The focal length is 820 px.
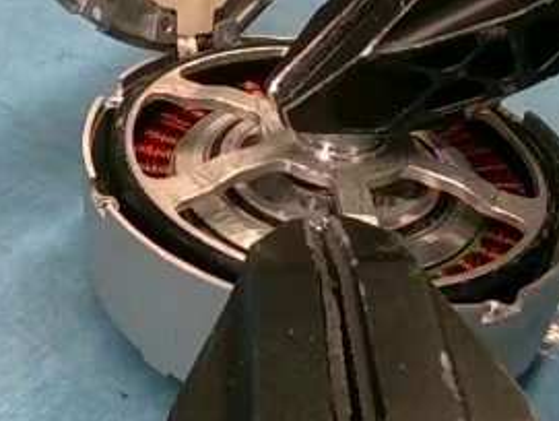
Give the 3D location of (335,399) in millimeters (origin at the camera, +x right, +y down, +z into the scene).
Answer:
(5, 16, 69)

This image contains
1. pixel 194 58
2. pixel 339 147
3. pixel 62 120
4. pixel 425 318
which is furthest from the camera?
pixel 62 120

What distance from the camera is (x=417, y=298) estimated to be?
7.9 cm

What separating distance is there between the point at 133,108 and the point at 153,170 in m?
0.016

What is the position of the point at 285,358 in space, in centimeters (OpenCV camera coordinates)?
(0.1, 1.3, 7.2)

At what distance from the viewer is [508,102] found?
0.243 meters

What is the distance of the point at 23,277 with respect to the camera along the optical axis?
16.3 centimetres

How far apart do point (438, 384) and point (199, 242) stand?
0.213 ft

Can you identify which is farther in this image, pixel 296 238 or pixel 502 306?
pixel 502 306

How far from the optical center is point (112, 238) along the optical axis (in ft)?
0.442

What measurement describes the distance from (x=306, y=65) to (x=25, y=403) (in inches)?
2.98

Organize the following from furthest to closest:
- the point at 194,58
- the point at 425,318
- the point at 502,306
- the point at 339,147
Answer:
the point at 194,58, the point at 339,147, the point at 502,306, the point at 425,318

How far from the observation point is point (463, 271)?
0.132 m

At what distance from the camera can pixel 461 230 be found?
144mm

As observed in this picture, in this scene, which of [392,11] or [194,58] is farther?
[194,58]

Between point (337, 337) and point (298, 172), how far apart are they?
0.234 ft

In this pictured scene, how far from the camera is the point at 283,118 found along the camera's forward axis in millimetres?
143

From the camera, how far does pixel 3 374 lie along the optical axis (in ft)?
0.473

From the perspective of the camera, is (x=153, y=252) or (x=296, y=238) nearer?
(x=296, y=238)

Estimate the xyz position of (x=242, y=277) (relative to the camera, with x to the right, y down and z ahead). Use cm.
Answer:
(-0.4, 0.7, 8.6)

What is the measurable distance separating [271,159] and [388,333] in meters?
0.074

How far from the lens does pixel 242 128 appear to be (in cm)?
15.6

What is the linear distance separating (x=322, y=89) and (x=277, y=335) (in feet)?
0.234
